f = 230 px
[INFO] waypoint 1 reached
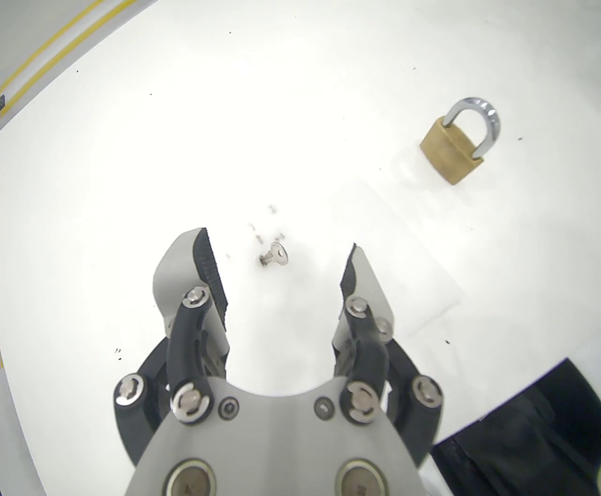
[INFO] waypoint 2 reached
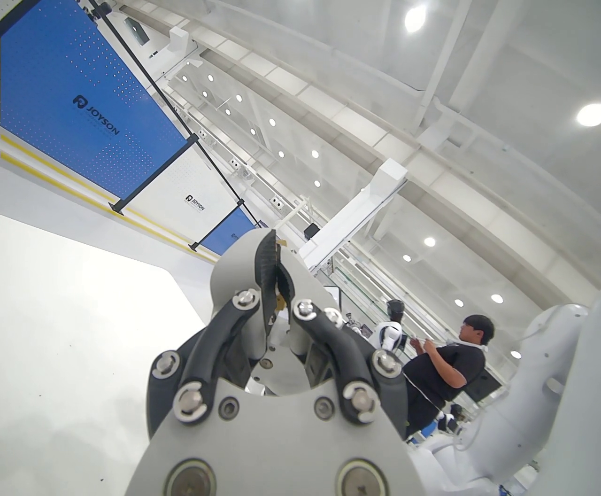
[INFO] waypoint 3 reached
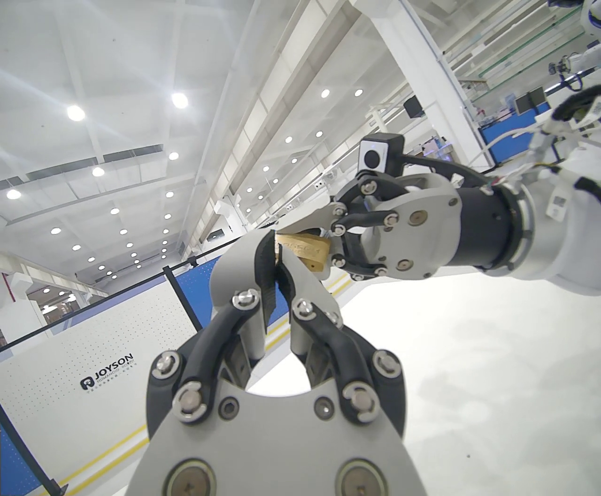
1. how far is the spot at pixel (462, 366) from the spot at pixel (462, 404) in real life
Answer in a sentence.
The distance separating the spot at pixel (462, 404) and the spot at pixel (462, 366) is roughly 6.3cm.
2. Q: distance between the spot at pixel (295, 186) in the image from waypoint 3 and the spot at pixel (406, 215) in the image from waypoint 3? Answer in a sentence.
The estimated distance from the spot at pixel (406, 215) in the image from waypoint 3 to the spot at pixel (295, 186) in the image from waypoint 3 is 922.4cm.
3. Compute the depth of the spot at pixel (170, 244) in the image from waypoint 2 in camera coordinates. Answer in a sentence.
From the lens, the spot at pixel (170, 244) in the image from waypoint 2 is about 292.6cm away.
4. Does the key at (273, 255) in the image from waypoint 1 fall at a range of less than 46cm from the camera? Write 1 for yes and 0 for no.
1
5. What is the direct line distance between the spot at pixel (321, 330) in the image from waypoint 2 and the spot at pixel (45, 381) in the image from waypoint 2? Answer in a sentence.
The estimated distance from the spot at pixel (45, 381) in the image from waypoint 2 to the spot at pixel (321, 330) in the image from waypoint 2 is 35.4cm.
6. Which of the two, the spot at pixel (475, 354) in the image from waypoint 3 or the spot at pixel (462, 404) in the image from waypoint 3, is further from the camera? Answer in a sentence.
Checking the spot at pixel (475, 354) in the image from waypoint 3 against the spot at pixel (462, 404) in the image from waypoint 3, the farther from the camera turns out to be the spot at pixel (475, 354) in the image from waypoint 3.
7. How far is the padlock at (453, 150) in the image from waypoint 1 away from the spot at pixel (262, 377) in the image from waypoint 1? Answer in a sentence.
Taking depth into account, the padlock at (453, 150) in the image from waypoint 1 and the spot at pixel (262, 377) in the image from waypoint 1 are 22.8cm apart.
